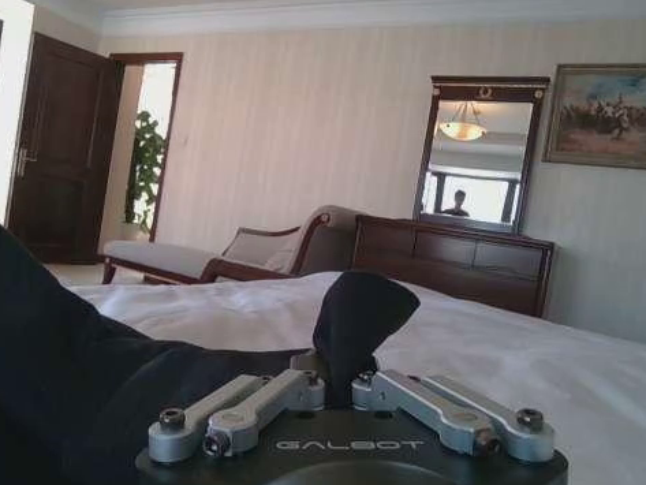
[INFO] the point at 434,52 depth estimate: 371.2 centimeters
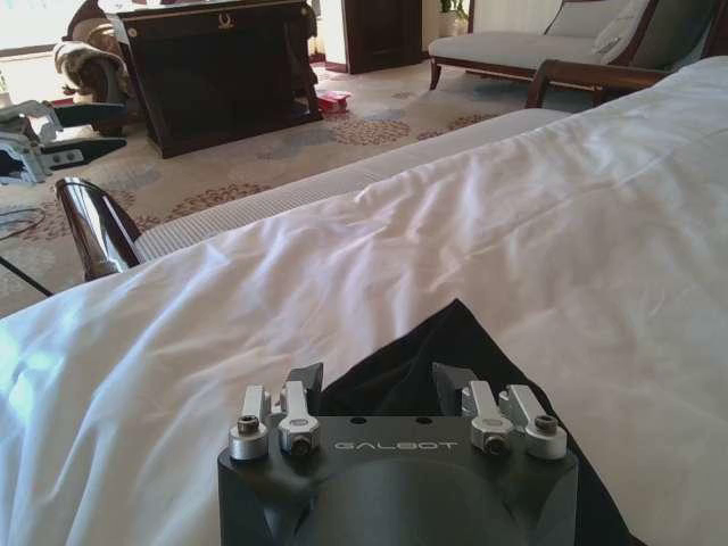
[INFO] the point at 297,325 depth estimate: 43.4 centimeters
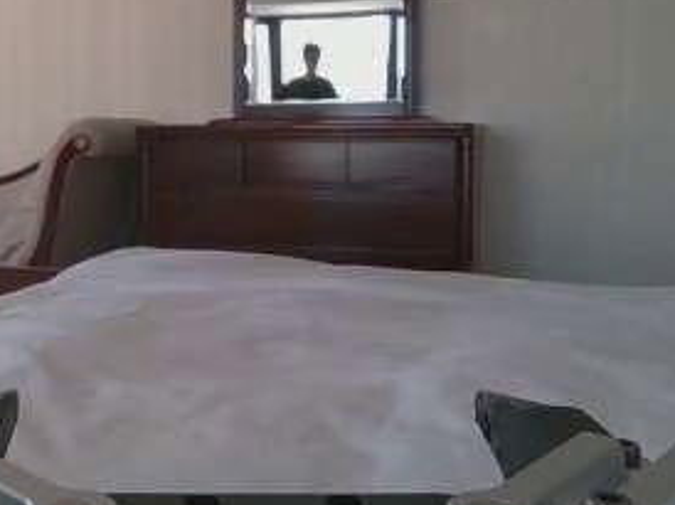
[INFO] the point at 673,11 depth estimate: 341.6 centimeters
